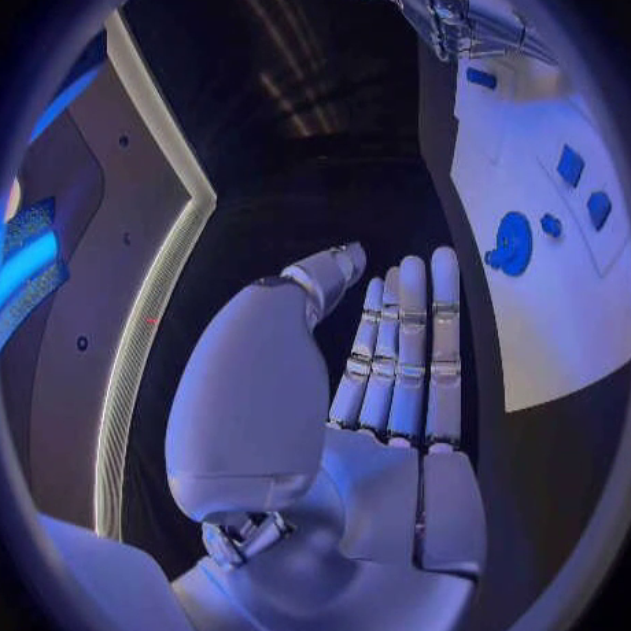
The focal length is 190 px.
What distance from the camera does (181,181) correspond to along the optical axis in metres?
1.201

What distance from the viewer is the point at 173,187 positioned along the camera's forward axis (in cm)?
114.7

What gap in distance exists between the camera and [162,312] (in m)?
1.129

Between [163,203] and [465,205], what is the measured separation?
180.7 centimetres

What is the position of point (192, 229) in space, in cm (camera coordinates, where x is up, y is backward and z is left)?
(59.3, -132.8, 105.3)

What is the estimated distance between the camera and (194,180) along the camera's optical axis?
1.299m

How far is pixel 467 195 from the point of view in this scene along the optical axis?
23.8 centimetres

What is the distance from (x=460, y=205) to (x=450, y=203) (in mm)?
56

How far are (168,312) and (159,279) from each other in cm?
21.8

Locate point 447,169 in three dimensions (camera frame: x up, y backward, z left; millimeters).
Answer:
(263, -300, -293)

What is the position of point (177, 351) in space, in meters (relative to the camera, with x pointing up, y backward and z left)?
(-0.172, -0.933, 0.835)

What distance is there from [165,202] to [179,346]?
0.975 meters

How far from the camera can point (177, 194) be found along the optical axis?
1.187 meters

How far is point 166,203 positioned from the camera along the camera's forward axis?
44.02 inches

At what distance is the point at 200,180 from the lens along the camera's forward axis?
1.360 metres

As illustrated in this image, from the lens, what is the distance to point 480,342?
0.782ft

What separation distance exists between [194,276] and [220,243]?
0.266 m
